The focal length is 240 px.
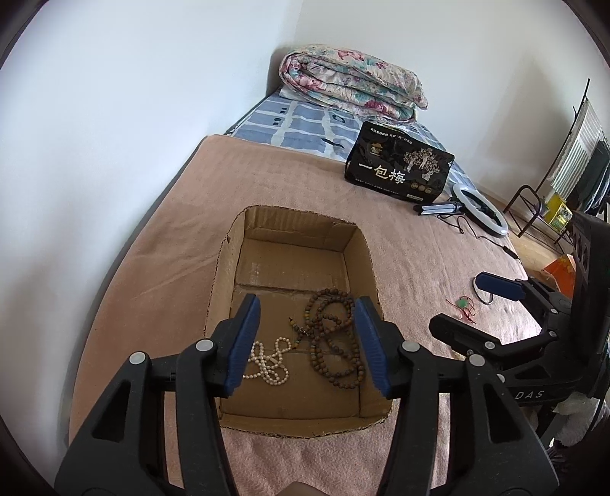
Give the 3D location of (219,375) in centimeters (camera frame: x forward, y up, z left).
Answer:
(6.5, -4.5, 2.9)

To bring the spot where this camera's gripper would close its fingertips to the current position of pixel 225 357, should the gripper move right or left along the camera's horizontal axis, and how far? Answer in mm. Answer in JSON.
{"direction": "left", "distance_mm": 28}

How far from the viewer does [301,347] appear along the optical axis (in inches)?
9.78

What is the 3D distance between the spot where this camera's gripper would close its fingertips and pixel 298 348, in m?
0.146

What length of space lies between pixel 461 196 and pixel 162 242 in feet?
2.513

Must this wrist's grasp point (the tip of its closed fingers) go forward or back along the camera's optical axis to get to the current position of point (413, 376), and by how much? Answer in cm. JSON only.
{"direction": "back", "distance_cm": 7.0}

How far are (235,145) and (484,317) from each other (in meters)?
0.651

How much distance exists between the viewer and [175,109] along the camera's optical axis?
33.2 centimetres

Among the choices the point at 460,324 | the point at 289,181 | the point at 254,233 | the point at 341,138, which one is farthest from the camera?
the point at 341,138

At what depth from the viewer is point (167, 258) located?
28.5cm

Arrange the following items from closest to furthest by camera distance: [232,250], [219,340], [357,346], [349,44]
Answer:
[219,340] < [357,346] < [232,250] < [349,44]

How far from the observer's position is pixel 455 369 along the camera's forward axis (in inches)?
2.46

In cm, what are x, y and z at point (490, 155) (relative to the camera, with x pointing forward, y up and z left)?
(144.6, 71.9, -156.1)

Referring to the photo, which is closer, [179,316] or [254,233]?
[179,316]

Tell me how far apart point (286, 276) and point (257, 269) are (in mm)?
40

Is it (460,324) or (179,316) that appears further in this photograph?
(179,316)

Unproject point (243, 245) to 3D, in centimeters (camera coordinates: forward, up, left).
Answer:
(32.6, -0.7, 8.8)

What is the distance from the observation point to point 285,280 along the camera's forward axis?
30.3cm

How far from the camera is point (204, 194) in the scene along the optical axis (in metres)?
0.386

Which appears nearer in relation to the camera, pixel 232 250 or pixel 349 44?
pixel 232 250

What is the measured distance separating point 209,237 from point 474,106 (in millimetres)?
1924

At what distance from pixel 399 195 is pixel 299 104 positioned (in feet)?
2.288

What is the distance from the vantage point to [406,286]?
35.2cm

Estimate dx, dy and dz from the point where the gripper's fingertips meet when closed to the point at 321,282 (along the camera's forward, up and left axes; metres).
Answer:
(0.184, -0.022, -0.021)

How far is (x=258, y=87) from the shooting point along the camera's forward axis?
2.603 ft

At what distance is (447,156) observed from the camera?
0.437 metres

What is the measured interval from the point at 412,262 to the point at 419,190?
0.668 ft
